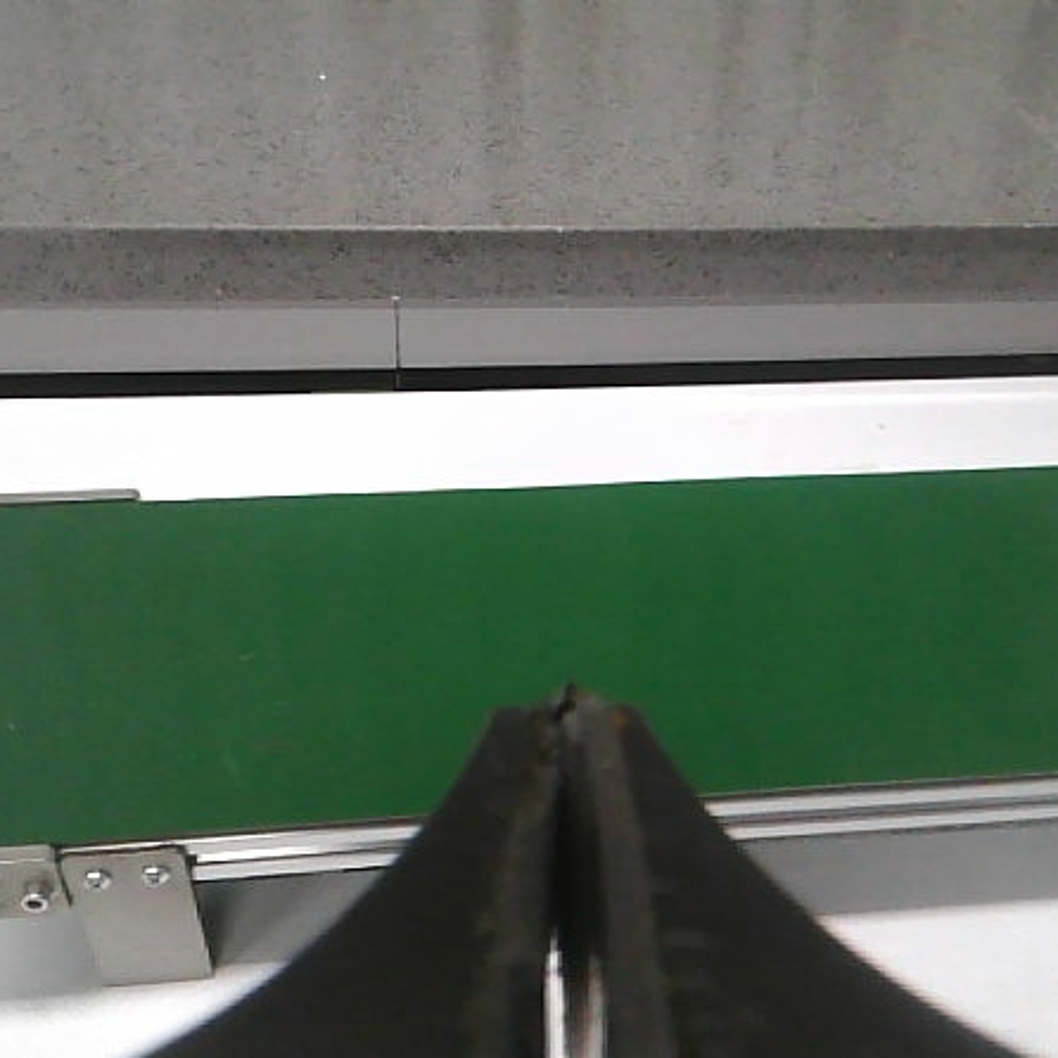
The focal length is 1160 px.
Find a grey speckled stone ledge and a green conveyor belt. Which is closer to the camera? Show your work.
Grey speckled stone ledge: pixel (992, 262), depth ≈ 59.8 cm
Green conveyor belt: pixel (96, 670), depth ≈ 37.3 cm
Comparison: 37.3 < 59.8
Closer to the camera: green conveyor belt
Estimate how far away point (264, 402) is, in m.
0.601
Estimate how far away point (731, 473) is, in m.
0.577
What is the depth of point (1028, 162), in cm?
64.2
